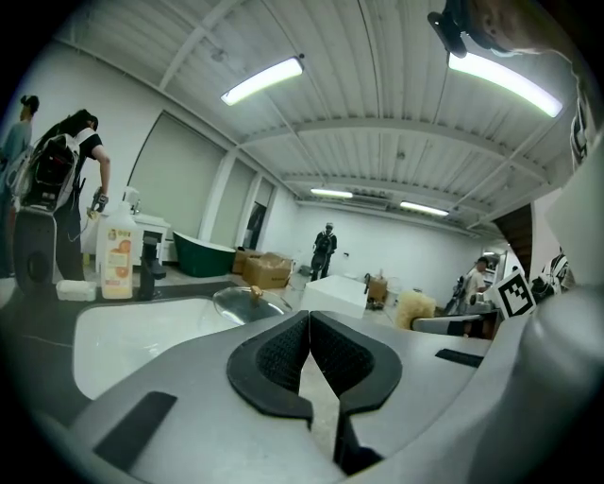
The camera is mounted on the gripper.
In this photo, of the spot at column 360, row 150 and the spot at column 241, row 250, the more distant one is the spot at column 241, row 250.
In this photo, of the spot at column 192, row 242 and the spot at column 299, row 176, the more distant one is the spot at column 299, row 176.
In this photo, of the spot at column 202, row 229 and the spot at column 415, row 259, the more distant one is the spot at column 415, row 259.
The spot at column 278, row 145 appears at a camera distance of 274 centimetres.
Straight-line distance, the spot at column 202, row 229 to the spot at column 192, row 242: 84 centimetres.
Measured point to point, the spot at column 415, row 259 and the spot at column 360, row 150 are 356 centimetres apart.
